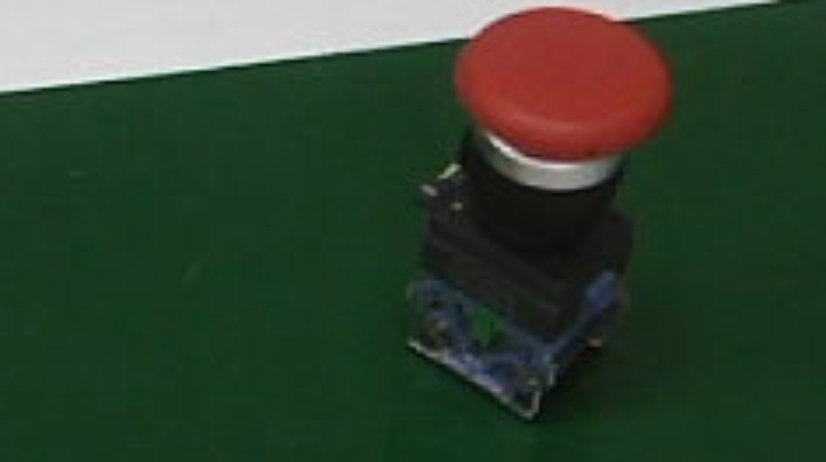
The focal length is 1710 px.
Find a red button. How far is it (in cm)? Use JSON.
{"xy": [558, 78], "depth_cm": 29.6}
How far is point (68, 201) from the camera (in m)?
0.388
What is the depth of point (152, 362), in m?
0.360
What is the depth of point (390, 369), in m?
0.360
